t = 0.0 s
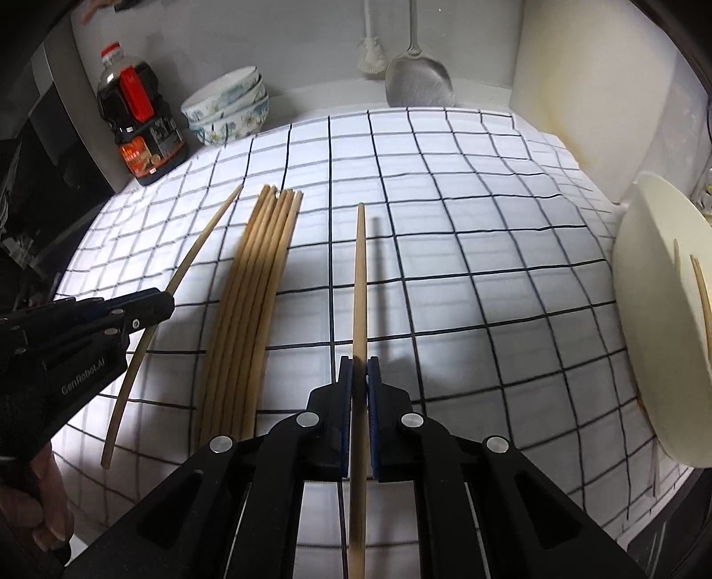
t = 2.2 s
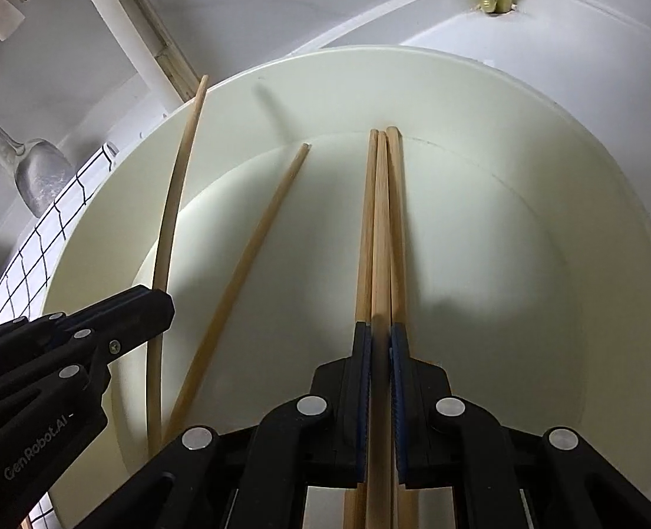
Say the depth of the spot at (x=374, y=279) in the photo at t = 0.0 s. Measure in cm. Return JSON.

{"estimate_cm": 17.8}

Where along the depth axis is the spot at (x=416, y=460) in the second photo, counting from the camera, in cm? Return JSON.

{"estimate_cm": 6.6}

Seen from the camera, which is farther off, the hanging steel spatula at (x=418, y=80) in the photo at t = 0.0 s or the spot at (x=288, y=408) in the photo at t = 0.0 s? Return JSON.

{"estimate": "hanging steel spatula at (x=418, y=80) in the photo at t = 0.0 s"}

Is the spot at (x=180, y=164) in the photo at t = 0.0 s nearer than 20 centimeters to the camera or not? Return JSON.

{"estimate": false}

